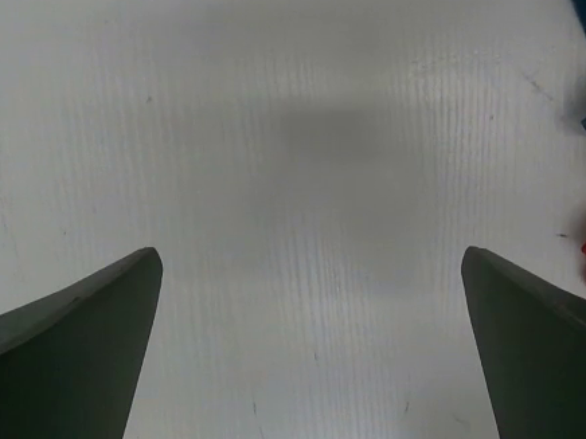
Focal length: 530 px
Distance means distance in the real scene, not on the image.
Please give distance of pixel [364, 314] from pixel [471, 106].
I get 115 mm.
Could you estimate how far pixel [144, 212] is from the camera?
Approximately 270 mm.
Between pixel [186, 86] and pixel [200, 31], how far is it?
~27 mm
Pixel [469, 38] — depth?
232 mm.
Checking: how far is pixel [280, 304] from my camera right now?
273 mm.
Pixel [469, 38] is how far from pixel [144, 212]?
roughly 179 mm
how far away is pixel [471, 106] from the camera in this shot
Maybe 239 mm.
